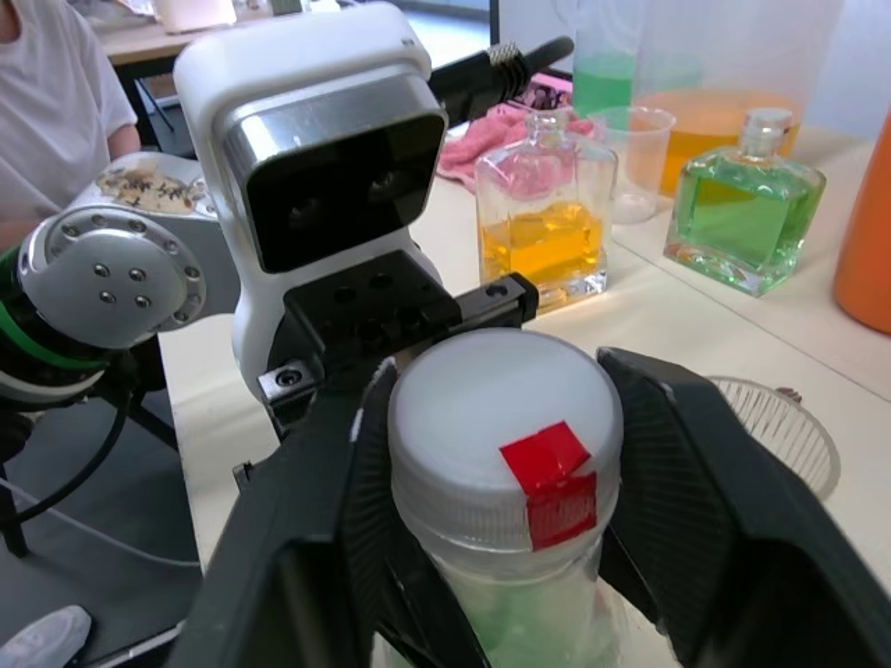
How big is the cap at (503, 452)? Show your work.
Physical size ≈ 4.1 cm
Opposite edges: (500, 573), (508, 329)
Size in pixels = sqrt((508 - 500)^2 + (573 - 329)^2) = 244 px
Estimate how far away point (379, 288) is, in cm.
13.6
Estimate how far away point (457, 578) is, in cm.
9.4
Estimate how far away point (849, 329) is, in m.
0.387
